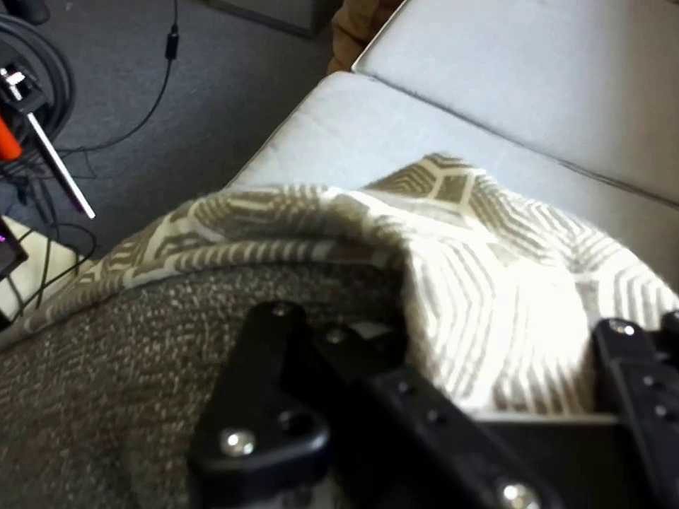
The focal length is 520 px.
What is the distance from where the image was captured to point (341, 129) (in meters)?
0.77

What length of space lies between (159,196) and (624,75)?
3.224 feet

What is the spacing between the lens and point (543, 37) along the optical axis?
96.8 centimetres

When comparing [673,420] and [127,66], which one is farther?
[127,66]

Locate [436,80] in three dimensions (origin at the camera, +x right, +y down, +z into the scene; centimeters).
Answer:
(16.4, -29.2, 86.0)

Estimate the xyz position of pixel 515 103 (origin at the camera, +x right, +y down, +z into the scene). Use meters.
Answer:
(0.291, -0.250, 0.841)

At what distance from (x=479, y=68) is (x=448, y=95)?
10.7 centimetres

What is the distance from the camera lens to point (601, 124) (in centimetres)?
82.9

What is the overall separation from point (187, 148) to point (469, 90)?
28.70 inches

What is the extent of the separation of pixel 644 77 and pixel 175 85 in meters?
1.12

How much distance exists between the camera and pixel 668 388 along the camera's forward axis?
91 mm

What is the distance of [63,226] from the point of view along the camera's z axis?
3.455 feet

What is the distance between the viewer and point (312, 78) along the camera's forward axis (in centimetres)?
148.9

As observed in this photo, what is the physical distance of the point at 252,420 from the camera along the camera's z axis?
0.298ft

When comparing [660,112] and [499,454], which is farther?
[660,112]

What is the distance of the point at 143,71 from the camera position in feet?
4.67

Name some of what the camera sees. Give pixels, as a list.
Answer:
- patterned cloth (500, 305)

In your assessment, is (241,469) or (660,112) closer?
(241,469)
